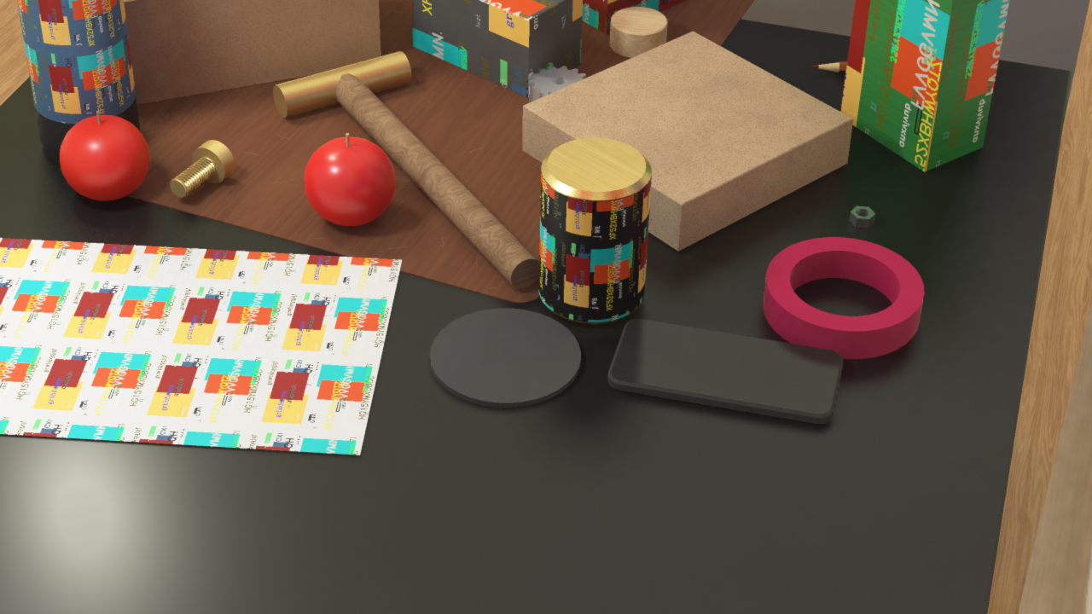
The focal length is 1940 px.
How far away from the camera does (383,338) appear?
4.327ft

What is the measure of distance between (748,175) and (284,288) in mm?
347

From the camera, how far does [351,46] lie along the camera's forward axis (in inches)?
62.55

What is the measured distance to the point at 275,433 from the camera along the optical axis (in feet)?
4.065

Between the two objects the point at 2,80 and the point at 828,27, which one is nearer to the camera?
the point at 828,27

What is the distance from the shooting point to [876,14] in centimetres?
147.8

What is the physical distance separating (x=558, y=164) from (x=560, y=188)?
0.025m

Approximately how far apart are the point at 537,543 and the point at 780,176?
411 millimetres

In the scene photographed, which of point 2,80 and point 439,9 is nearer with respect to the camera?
point 439,9

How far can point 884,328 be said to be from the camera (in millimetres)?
1301

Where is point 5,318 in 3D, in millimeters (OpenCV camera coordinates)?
(-370, 8, 1328)

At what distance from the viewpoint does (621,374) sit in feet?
4.204

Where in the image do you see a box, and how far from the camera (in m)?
(698, 132), 1.456 m

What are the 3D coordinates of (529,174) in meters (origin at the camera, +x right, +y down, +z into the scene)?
(-0.013, -0.101, 1.482)

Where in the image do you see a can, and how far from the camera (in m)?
(594, 229), 1.282 m

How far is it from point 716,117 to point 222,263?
1.274 feet

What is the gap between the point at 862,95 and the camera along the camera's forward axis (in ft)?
5.003

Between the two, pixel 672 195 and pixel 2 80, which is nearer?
pixel 672 195

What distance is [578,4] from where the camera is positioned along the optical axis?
5.162ft
